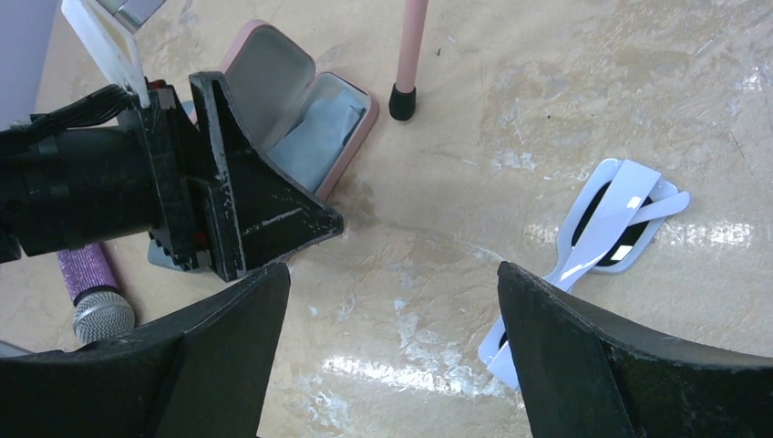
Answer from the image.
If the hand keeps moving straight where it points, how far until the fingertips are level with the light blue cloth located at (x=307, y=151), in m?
About 0.189 meters
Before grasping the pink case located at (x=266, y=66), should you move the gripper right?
No
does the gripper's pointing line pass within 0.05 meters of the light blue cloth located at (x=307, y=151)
No
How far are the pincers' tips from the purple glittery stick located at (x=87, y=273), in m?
About 0.417 meters
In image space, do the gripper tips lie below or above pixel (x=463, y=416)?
Above
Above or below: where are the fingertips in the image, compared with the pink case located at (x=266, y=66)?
Below
